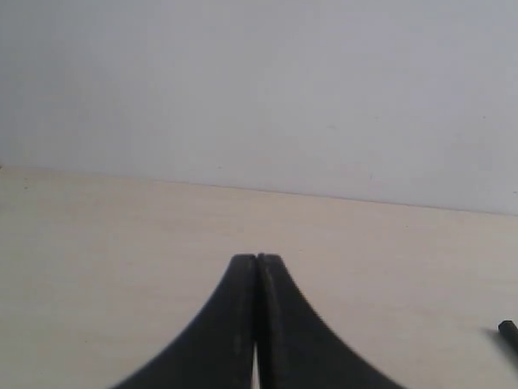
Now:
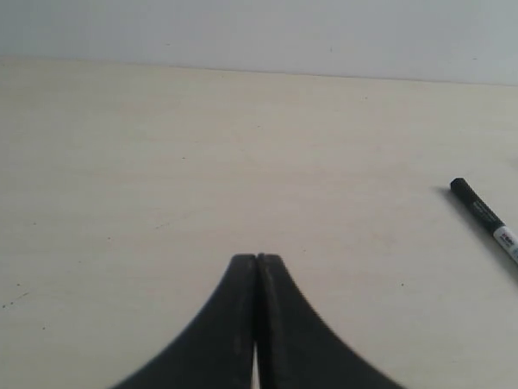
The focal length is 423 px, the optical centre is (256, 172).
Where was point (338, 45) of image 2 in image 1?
[378, 174]
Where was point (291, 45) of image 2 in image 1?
[333, 172]
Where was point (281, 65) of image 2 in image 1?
[323, 189]
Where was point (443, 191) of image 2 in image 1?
[490, 333]
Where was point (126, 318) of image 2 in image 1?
out of view
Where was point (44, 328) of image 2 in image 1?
out of view
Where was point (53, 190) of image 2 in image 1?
[107, 306]
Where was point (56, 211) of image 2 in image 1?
[107, 329]
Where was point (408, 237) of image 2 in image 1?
[456, 384]
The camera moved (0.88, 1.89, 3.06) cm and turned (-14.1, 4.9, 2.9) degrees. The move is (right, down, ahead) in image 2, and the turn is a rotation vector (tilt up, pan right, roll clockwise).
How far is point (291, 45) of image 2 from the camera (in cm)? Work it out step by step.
Same point in image 1: (333, 172)
Lens distortion: small
Corrected for the turn = (333, 172) rotated by (14.1, -4.9, -2.9) degrees = (295, 63)
Shift in y = 63 - 45 = 18 px
Pixels from centre = 63 - 172 = -109 px
Depth = (focal length * move down - pixels from centre * move ahead) / shift = (423 * 1.89 - (-109) * 3.06) / 18 = (799.47 - (-333.54)) / 18 = 1133.01 / 18 = 62.9 cm
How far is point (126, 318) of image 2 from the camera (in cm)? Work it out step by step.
Same point in image 1: out of view, so can't triangulate
Depth by eye: about 29.6 cm
